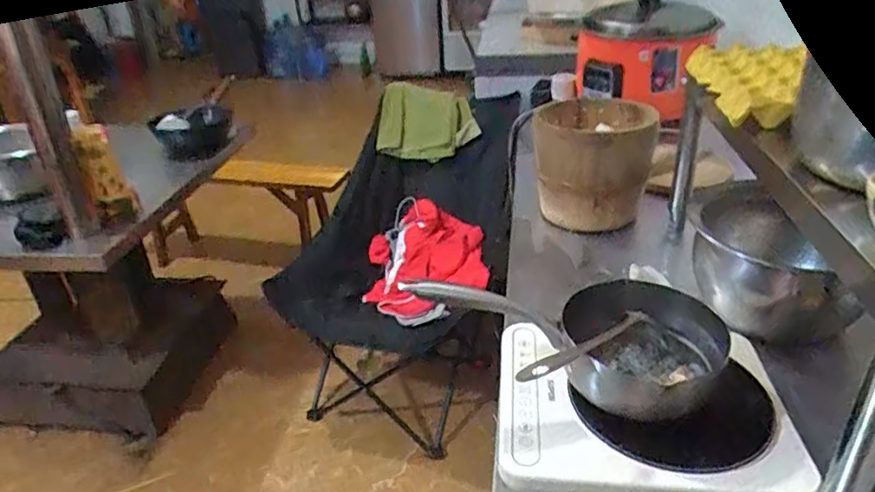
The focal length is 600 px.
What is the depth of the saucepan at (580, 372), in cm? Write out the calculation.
Endpoints: (398, 285), (701, 402)
True span ≈ 36.8 cm
Apparent span = √((701 - 398)² + (402 - 285)²) = 325 px
Distance from the camera = focal length × true span / apparent span = 600 × 36.8 / 325 = 67.9 cm
